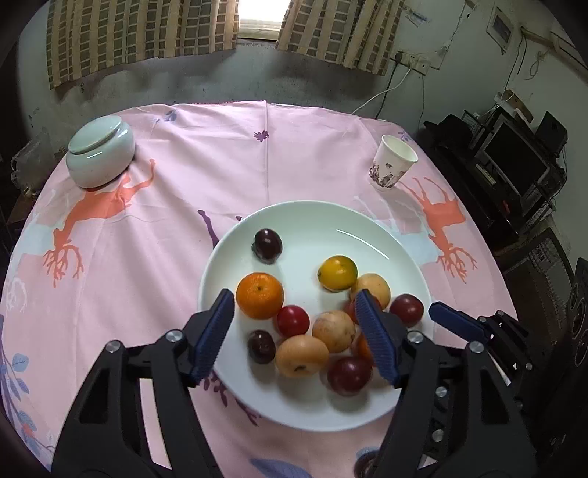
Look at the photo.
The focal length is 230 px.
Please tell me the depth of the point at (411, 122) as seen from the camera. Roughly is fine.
Estimated at 41 inches.
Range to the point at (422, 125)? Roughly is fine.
Its depth is about 42 inches.
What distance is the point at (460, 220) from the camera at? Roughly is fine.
About 14 inches from the camera.
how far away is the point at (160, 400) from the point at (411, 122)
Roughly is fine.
Estimated: 55 inches.
